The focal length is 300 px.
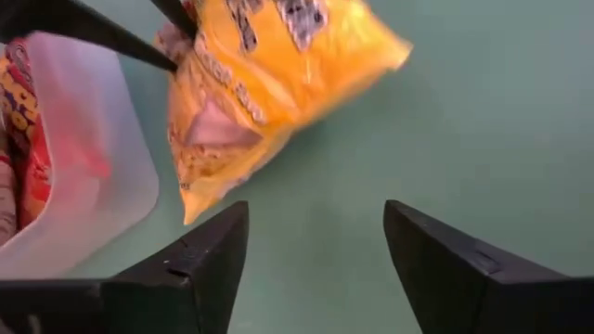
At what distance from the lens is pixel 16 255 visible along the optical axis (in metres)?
0.16

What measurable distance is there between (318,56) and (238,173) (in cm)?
5.9

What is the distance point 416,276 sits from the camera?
0.09 meters

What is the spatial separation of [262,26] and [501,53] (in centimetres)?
9.7

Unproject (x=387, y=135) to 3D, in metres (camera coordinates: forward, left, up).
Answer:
(0.137, -0.041, 0.014)

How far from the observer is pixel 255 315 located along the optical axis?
6.01 inches

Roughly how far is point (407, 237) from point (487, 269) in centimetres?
2.9

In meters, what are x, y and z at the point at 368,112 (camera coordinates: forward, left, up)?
(0.142, -0.034, 0.026)

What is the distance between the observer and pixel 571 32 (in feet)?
0.38

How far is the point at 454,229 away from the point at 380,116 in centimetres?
7.0

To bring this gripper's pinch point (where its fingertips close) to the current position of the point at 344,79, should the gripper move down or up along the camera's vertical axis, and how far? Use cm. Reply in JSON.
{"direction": "up", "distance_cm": 4.8}

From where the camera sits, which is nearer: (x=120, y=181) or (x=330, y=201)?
(x=330, y=201)

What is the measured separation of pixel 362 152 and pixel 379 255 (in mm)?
46

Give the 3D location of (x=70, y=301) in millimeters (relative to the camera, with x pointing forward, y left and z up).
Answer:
(34, 26, -15)

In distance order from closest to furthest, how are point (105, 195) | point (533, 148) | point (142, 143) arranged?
point (533, 148), point (105, 195), point (142, 143)

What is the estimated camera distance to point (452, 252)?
7.1 cm

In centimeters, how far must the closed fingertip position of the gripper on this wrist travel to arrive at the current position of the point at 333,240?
3.6

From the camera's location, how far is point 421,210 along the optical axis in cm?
12.8

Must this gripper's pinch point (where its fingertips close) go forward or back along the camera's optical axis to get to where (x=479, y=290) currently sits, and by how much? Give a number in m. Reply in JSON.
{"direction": "back", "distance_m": 0.047}

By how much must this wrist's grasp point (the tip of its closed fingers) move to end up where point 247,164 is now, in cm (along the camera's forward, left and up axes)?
(1.9, 3.1, 2.0)

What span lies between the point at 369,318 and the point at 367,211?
0.05m

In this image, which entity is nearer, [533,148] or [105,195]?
[533,148]

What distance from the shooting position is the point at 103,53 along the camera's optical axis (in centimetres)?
21.0

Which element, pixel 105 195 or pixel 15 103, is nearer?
pixel 105 195

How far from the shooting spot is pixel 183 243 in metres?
0.07

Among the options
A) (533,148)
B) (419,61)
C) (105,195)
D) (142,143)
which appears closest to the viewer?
(533,148)

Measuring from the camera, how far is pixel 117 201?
0.563ft
